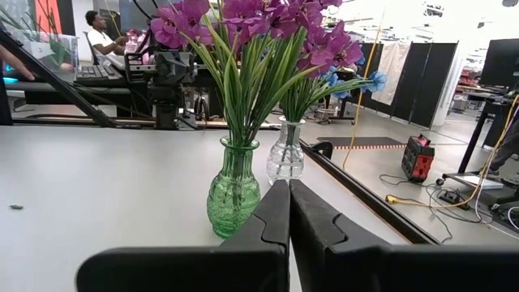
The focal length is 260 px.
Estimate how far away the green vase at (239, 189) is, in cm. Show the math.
True size ≈ 7.0 cm
Endpoints: (211, 183), (260, 194)
Size in pixels = √((260 − 211)² + (194 − 183)²) = 50 px
Depth = focal length × true size ÷ size in pixels = 260 × 7.0 ÷ 50 = 36.4 cm
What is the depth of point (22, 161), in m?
0.469
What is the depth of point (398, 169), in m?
3.384
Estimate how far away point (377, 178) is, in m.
3.004
